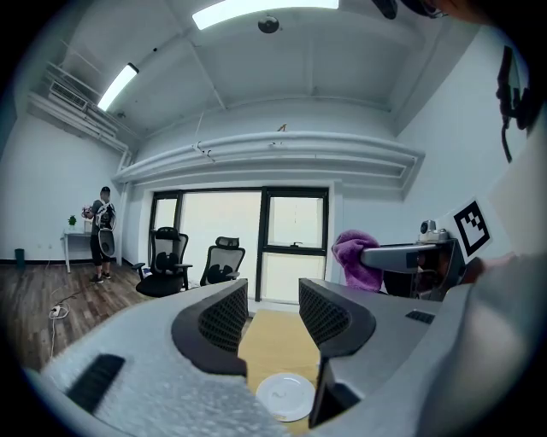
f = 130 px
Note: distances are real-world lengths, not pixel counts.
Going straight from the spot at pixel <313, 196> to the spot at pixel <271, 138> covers 0.99 m.
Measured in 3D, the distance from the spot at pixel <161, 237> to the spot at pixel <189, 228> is 0.70 m.
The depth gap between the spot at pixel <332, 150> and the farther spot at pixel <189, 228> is 0.88 m.
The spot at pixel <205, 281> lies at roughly 1.42 m from the camera.
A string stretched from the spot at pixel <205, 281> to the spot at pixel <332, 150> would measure 2.13 m.
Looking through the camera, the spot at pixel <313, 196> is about 1.78 m away.
